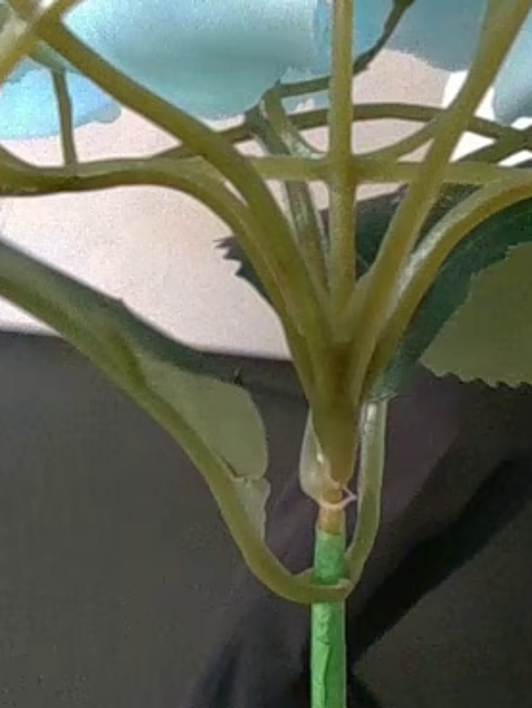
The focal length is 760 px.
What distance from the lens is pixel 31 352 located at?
199.3 centimetres

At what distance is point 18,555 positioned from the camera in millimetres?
1459

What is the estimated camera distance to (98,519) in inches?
62.84

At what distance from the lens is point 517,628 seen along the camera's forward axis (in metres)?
1.672

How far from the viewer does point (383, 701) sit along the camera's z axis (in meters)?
1.407

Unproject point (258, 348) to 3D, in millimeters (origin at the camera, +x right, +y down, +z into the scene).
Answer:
(-21, -15, 2366)

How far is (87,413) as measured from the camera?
1.860m

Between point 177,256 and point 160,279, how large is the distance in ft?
0.264

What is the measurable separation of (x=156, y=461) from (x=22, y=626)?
21.47 inches

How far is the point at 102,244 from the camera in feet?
6.420

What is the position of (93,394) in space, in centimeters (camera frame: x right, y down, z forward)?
(-43.0, 10.4, 193.2)

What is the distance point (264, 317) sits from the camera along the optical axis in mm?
2304

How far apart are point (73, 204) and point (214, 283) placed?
455 mm

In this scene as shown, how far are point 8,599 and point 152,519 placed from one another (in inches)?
14.13

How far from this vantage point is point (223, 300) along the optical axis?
2.207 meters

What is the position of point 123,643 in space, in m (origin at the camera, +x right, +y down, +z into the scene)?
(-0.257, 0.528, 1.362)
